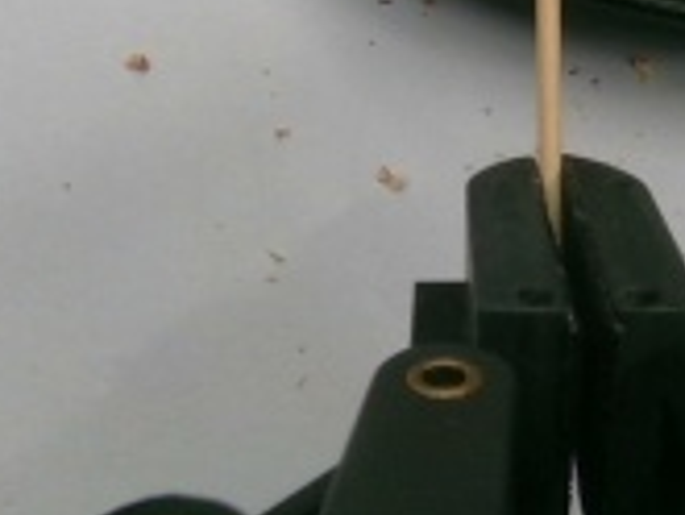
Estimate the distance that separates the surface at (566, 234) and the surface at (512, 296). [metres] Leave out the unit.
0.017

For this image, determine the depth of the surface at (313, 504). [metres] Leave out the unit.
0.072

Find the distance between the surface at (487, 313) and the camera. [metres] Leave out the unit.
0.077

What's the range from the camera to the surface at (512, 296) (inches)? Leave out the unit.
3.1

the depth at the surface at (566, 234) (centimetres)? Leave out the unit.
9.2

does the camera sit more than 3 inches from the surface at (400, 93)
yes

